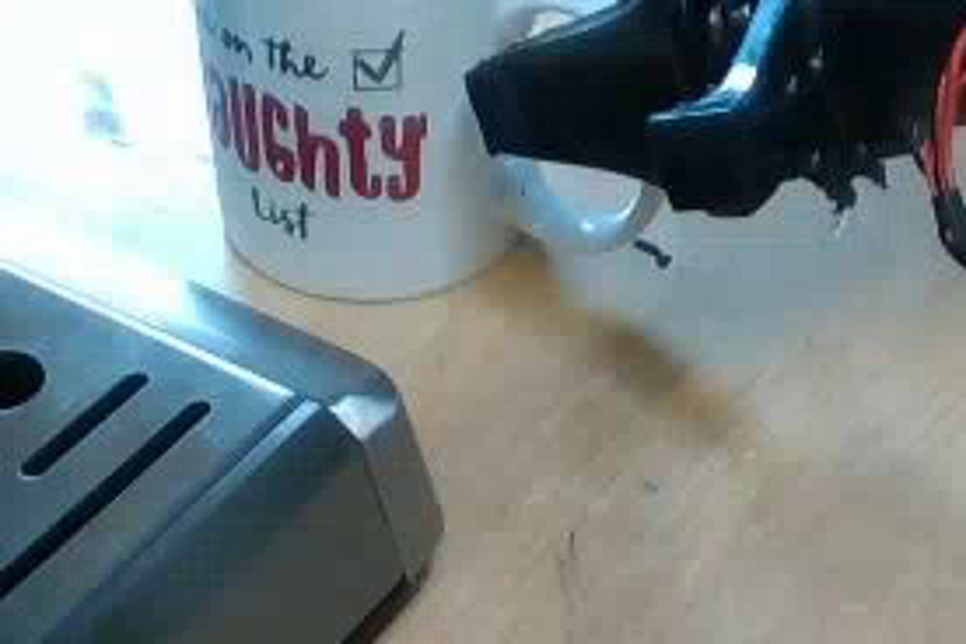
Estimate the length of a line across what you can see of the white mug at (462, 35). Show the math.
Physical size ≈ 9.6 cm
Endpoints: (208, 84), (600, 10)
Size in pixels = sqrt((600 - 208)^2 + (84 - 10)^2) = 399 px
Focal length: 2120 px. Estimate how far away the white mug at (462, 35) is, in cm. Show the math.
Distance = focal length * physical size / size in pixels = 2120 * 9.6 / 399 = 51.0 cm
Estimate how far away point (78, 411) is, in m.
0.414
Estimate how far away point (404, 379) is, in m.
0.512
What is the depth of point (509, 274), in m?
0.544
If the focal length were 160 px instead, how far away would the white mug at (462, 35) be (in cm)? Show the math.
Distance = focal length * physical size / size in pixels = 160 * 9.6 / 399 = 3.8 cm
